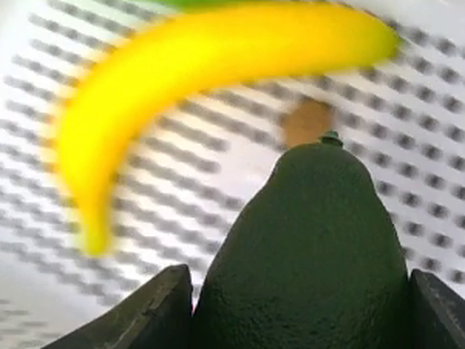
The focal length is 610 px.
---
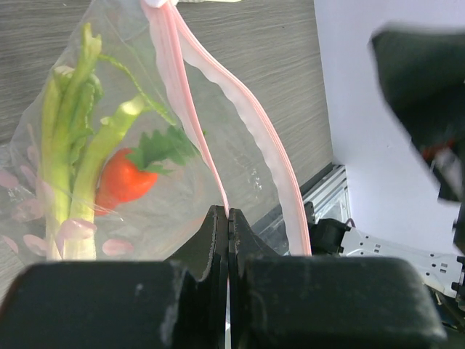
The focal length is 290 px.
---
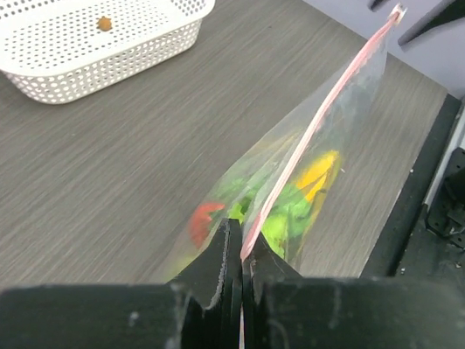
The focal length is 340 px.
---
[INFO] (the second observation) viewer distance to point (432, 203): 75 cm.
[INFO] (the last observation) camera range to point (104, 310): 3 cm.
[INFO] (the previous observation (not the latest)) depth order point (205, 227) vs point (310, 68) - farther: Point (310, 68).
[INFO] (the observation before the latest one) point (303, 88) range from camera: 69 cm.
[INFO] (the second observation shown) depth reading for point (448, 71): 18 cm.
